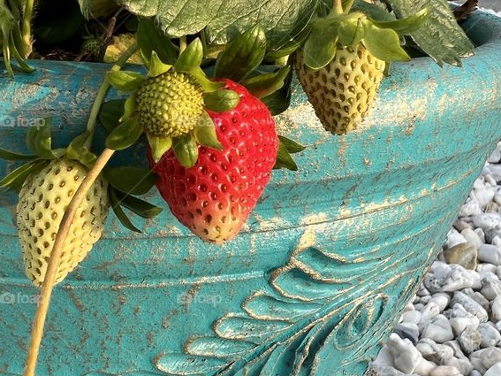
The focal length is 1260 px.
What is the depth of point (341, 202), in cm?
37.5
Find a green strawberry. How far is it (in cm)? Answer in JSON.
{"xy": [51, 212], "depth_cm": 31.9}
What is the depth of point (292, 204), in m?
0.367
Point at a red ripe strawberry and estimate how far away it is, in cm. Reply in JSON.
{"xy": [223, 171], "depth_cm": 31.8}
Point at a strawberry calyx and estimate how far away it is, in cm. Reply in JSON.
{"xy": [81, 155], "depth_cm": 32.5}
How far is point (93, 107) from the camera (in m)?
0.333
